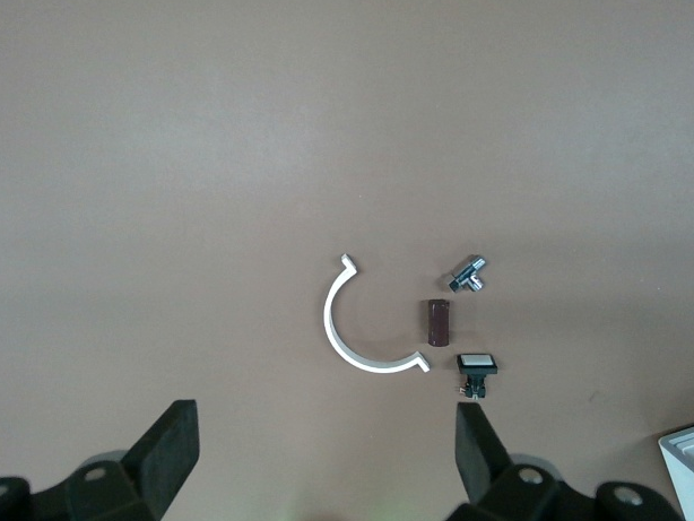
> How far away from the viewer does the spot at pixel column 439, row 327 sit?
A. 0.940 m
B. 0.593 m
C. 0.374 m
D. 1.492 m
B
> From this vantage point, how far off is the spot at pixel column 161, row 127?
A. 1.134 m
B. 0.601 m
B
> Estimate the distance from the camera to the spot at pixel column 45, row 373.
A. 0.389 m
B. 0.679 m
B
> Tell me how far into the scene the spot at pixel column 530, row 78 sits, measured from the camera.
A. 0.554 m
B. 1.181 m
A
> What's the straight distance from the spot at pixel column 393, row 478 over to the spot at pixel column 45, row 373?
A. 0.561 m
B. 1.070 m
C. 2.039 m
A
